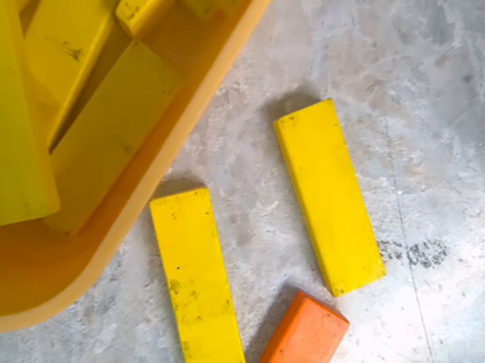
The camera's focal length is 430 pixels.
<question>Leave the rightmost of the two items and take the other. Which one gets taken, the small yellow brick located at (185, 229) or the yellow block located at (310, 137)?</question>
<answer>the small yellow brick</answer>
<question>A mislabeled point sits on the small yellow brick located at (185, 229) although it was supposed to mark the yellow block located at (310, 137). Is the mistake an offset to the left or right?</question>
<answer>left</answer>
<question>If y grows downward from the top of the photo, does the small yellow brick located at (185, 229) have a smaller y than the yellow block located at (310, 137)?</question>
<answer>no</answer>
